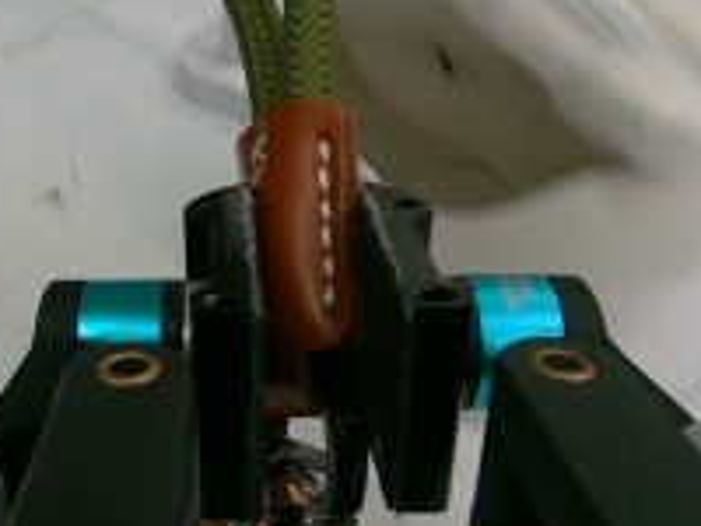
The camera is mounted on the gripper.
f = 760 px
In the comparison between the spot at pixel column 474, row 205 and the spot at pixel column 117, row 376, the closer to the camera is the spot at pixel column 117, row 376.
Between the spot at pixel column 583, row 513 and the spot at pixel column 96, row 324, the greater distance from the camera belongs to the spot at pixel column 96, row 324.
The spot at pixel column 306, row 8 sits 0.11 m from the camera.
